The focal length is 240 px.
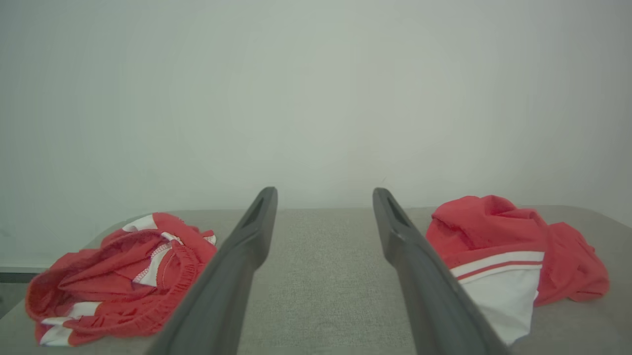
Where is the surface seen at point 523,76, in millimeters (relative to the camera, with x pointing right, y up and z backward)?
(538, 245, -606)

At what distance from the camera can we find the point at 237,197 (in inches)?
25.02

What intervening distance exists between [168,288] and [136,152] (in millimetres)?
451

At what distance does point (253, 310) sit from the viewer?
25.2 centimetres

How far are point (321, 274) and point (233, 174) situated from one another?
399 mm

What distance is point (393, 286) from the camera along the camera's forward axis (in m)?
0.28

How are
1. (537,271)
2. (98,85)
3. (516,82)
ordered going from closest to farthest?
(537,271) → (98,85) → (516,82)

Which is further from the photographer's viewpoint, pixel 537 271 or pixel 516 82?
pixel 516 82

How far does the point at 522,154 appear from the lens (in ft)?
2.23

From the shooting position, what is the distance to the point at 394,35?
544 millimetres

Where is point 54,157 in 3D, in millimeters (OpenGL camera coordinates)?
(-636, 31, -558)

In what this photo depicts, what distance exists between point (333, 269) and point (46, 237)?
2.709 ft

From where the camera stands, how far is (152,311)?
0.21 m

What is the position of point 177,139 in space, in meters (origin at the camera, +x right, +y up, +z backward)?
(-0.329, 0.074, -0.573)

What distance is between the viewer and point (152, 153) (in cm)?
57.8

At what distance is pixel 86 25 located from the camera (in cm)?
47.9

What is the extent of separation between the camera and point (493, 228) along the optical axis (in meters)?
0.26

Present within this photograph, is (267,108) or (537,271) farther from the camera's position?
(267,108)

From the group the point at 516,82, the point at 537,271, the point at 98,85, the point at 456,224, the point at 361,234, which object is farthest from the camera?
the point at 516,82

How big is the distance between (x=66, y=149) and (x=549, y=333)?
0.92m

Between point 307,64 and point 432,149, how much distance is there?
15.43 inches

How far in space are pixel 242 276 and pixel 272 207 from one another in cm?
3.1
